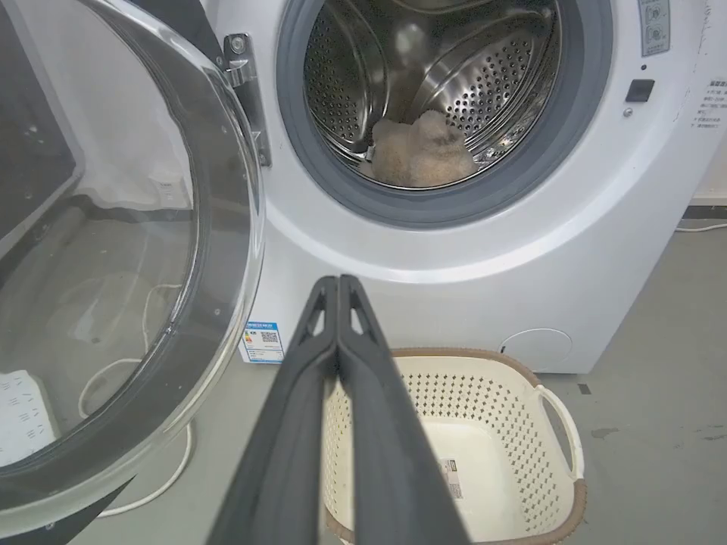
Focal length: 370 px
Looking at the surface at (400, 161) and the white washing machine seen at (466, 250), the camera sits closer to the white washing machine seen at (466, 250).
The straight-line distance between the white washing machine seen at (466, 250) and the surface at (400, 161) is 0.227m.
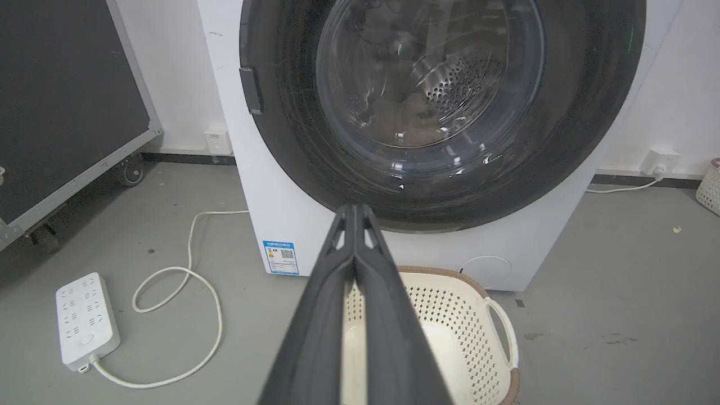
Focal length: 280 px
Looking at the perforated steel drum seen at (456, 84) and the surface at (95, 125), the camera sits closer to the perforated steel drum seen at (456, 84).
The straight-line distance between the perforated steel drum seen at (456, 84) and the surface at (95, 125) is 1.032m.
